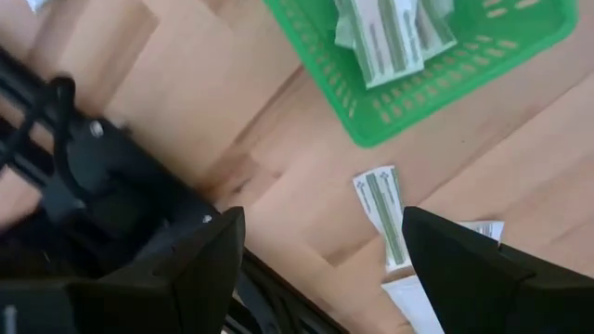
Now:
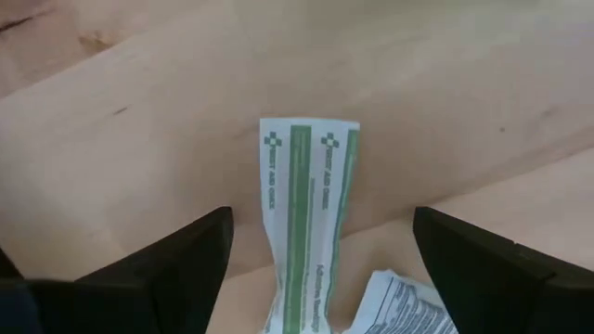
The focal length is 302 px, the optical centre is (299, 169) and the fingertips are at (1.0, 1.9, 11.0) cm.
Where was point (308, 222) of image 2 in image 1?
[388, 211]
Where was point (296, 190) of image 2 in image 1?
[377, 200]
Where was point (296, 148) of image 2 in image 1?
[371, 184]
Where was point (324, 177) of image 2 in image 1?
[387, 190]
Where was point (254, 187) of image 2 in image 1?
[359, 205]
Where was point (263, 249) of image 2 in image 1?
[372, 229]
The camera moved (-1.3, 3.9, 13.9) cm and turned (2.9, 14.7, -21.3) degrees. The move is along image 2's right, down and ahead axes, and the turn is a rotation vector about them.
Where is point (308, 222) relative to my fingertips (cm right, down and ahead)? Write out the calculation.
Match in image 1: (388, 211)
Lens distortion: small
Without the rotation = (388, 211) rotated by (-2.9, -14.7, 21.3) degrees = (287, 240)
Parallax in x = 287 - 308 = -21 px
Pixels from centre = 287 - 299 = -12 px
Depth = (focal length * move right - pixels from centre * move ahead) / parallax = (302 * (-1.3) - (-12) * 13.9) / (-21) = (-392.6 - (-166.8)) / (-21) = -225.8 / (-21) = 10.8 cm
Right of the camera = (x - centre x) * depth / focal length = (308 - 299) * 10.8 / 302 = 0.3 cm
Down from the camera = (y - centre y) * depth / focal length = (222 - 169) * 10.8 / 302 = 1.9 cm
From the fingertips = (right, down, depth) - fingertips = (0.3, 1.9, 10.8) - (1.0, 1.9, 11.0) = (-0.7, 0.0, -0.2) cm
Would the fingertips close on that exact spot? yes
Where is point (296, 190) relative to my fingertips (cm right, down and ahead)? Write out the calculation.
Match in image 1: (377, 200)
Lens distortion: small
Without the rotation = (377, 200) rotated by (-2.9, -14.7, 21.3) degrees = (281, 226)
Parallax in y = 226 - 190 = 36 px
Pixels from centre = 226 - 169 = 57 px
Depth = (focal length * move down - pixels from centre * move ahead) / parallax = (302 * 3.9 - 57 * 13.9) / 36 = (1177.8 - 792.3) / 36 = 385.5 / 36 = 10.7 cm
Right of the camera = (x - centre x) * depth / focal length = (296 - 299) * 10.7 / 302 = -0.1 cm
Down from the camera = (y - centre y) * depth / focal length = (190 - 169) * 10.7 / 302 = 0.7 cm
From the fingertips = (right, down, depth) - fingertips = (-0.1, 0.7, 10.7) - (1.0, 1.9, 11.0) = (-1.1, -1.2, -0.3) cm
Would the fingertips close on that exact spot? maybe
